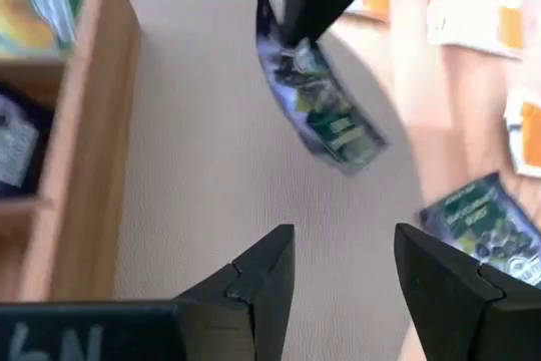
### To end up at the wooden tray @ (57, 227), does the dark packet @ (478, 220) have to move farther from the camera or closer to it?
closer

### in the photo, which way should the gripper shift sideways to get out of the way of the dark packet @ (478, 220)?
left

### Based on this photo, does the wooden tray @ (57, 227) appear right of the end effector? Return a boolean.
false

